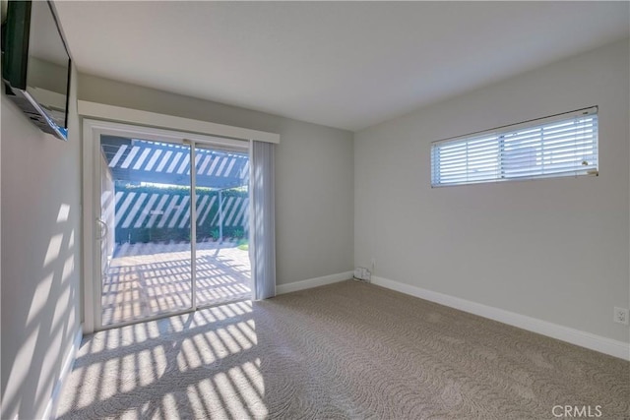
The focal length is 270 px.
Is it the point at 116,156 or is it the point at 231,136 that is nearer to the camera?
the point at 116,156

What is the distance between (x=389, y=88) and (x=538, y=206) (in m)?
1.88

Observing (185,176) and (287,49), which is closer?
(287,49)

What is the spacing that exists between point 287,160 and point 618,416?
370 centimetres

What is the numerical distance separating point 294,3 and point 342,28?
40 cm

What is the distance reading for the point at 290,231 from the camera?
393 centimetres

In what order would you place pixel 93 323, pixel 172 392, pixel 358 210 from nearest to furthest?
pixel 172 392 < pixel 93 323 < pixel 358 210

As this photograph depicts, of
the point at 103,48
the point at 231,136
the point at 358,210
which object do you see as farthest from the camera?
the point at 358,210

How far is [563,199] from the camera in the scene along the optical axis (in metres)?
2.41

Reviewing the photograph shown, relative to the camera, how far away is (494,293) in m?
2.88

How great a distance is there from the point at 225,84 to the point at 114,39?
3.15 feet

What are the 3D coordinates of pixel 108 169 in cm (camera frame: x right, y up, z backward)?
(-213, 42, -278)

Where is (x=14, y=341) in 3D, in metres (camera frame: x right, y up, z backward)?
(-1.18, -0.52, -1.05)

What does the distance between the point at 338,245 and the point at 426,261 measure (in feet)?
4.61

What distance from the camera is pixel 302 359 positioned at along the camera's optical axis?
7.08ft

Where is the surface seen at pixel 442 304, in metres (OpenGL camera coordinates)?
(1.57, -1.17, -3.32)

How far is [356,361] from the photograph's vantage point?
212 centimetres

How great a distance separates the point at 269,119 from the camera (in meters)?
3.72

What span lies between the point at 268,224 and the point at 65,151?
2.12 m

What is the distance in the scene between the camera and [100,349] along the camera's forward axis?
2301 millimetres

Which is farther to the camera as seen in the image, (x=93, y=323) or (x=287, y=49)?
(x=93, y=323)

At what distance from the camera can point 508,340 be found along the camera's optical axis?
7.92 feet

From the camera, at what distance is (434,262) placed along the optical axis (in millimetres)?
3443
